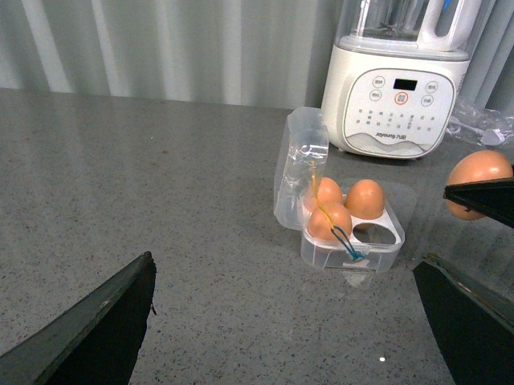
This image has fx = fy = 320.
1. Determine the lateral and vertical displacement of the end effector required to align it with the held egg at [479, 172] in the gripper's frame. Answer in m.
right 0.16 meters / down 0.03 meters
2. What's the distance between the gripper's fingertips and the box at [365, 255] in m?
0.22 meters
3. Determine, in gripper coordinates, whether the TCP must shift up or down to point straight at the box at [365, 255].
down
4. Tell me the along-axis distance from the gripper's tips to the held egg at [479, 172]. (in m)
0.14 meters
